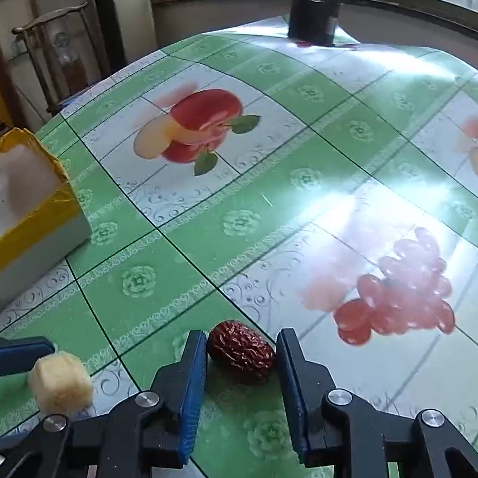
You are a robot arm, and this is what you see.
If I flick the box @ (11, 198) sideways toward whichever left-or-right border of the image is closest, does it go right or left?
Left

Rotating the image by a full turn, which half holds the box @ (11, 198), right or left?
Left

